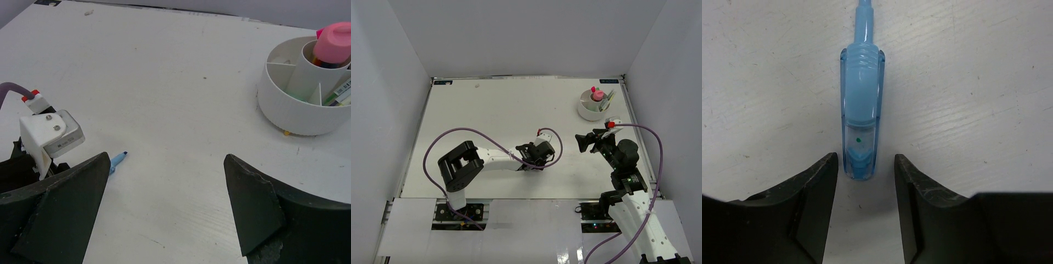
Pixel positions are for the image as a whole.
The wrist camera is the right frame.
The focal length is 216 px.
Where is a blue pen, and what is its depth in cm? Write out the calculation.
Pixel: (861, 110)
Endpoints: (840, 90), (882, 90)
Span in pixels = 882 - 840 = 42 px
True span ≈ 2.6 cm
Distance from the camera = focal length * true span / span in pixels = 216 * 2.6 / 42 = 13.4 cm
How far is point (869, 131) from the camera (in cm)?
13.6
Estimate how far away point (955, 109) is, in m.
0.143
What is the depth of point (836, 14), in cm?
13.1
